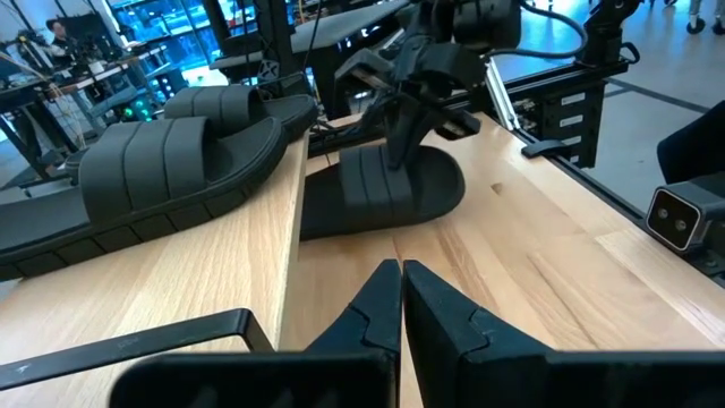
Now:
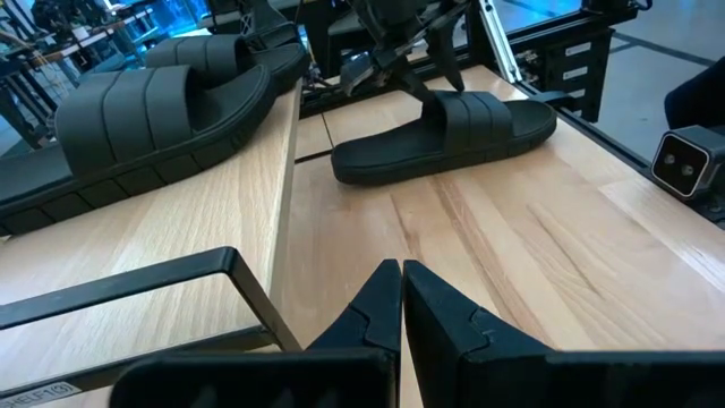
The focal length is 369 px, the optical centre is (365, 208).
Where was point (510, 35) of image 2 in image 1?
[508, 85]
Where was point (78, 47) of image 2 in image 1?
[93, 80]
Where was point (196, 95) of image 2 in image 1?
[210, 145]
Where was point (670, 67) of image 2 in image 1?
[664, 112]
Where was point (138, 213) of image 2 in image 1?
[150, 260]
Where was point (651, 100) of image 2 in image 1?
[648, 142]
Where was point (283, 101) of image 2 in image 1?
[292, 149]
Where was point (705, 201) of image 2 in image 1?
[699, 255]
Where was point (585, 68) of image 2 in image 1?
[580, 116]
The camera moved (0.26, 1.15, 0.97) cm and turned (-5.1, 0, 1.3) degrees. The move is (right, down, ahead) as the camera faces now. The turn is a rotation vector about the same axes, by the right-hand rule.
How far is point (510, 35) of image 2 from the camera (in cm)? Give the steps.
Match in image 1: (508, 85)
Lens distortion: small
Without the rotation = (508, 85) rotated by (5.1, 0, -1.3) degrees = (510, 44)
Shift in y = 44 − 35 = 9 px, too small to triangulate
Estimated depth ≈ 66.5 cm
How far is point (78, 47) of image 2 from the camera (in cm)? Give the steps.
Match in image 1: (93, 80)
Lens distortion: small
Without the rotation = (93, 80) rotated by (5.1, 0, -1.3) degrees = (80, 48)
Shift in x = 80 − 78 = 2 px, too small to triangulate
Estimated depth ≈ 367.9 cm
